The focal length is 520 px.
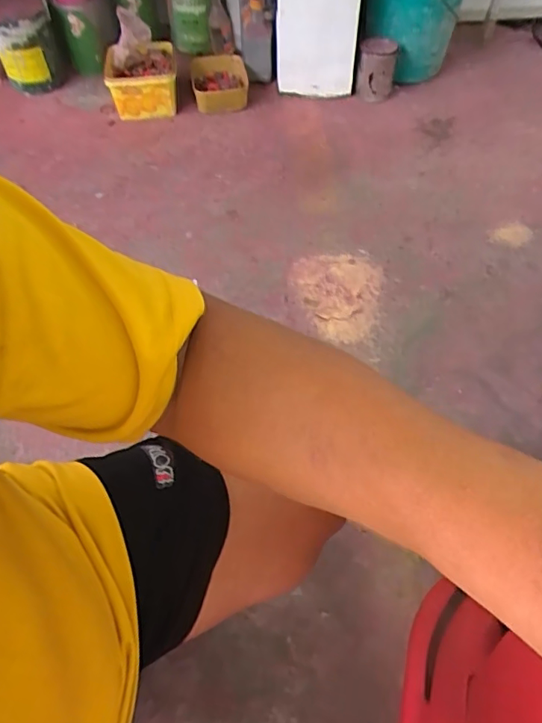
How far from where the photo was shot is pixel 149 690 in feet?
2.42

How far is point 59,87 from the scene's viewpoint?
5.792 ft

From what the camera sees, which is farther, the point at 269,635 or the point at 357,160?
the point at 357,160

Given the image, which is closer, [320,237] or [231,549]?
[231,549]

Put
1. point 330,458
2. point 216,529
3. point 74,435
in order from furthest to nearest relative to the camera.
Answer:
point 216,529
point 74,435
point 330,458

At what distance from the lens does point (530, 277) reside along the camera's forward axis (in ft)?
3.89

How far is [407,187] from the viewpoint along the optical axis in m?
1.37

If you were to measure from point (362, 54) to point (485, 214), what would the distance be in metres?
0.69

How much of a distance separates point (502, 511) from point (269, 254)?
1101mm

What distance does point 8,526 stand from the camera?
309mm

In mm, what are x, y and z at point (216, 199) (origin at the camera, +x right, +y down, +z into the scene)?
(-144, -429, 1370)

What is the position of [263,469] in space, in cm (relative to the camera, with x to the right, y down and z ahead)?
(-0.4, 5.6, 26.7)

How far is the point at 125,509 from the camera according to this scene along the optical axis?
1.662 ft

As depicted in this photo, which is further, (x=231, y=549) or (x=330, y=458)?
(x=231, y=549)

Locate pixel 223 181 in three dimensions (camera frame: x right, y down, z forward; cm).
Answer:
(-13.2, -50.1, 144.1)

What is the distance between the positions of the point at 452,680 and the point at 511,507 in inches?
18.51

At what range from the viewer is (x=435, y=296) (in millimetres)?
1111

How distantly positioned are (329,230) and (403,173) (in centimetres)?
29.6

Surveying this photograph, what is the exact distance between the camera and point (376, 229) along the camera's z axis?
1.28m

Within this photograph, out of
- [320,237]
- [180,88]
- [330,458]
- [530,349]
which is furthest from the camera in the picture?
[180,88]

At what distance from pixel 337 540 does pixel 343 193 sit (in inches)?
35.92

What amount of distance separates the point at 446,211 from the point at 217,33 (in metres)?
1.17

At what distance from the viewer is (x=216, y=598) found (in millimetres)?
519
